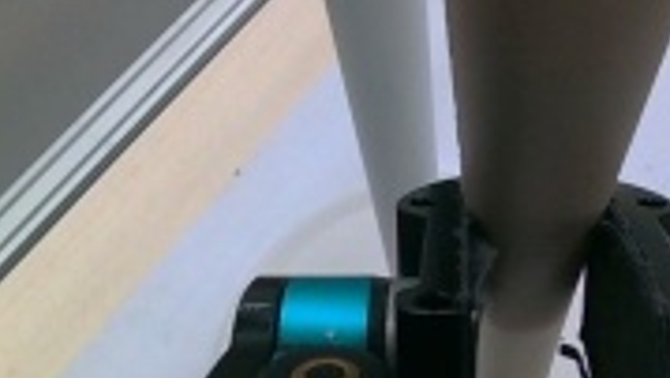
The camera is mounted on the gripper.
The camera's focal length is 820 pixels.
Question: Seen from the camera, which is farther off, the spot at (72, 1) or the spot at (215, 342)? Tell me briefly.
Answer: The spot at (72, 1), I'd say.

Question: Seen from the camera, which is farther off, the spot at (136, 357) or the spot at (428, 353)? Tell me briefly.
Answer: The spot at (136, 357), I'd say.

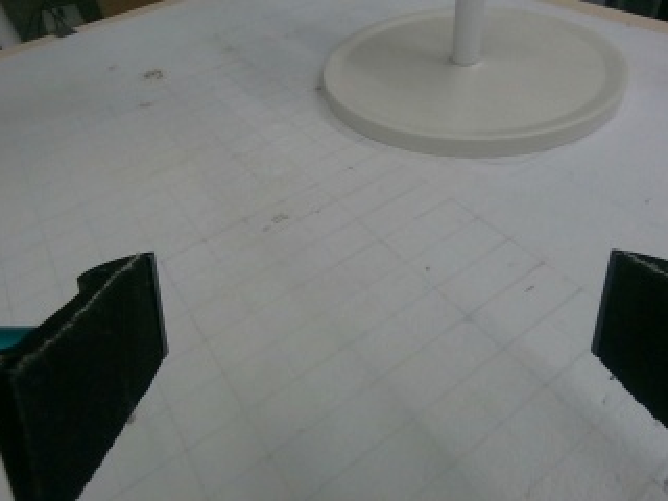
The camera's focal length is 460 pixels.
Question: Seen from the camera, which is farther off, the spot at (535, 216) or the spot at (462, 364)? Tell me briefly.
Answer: The spot at (535, 216), I'd say.

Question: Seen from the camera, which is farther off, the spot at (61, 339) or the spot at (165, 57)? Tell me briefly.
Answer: The spot at (165, 57), I'd say.

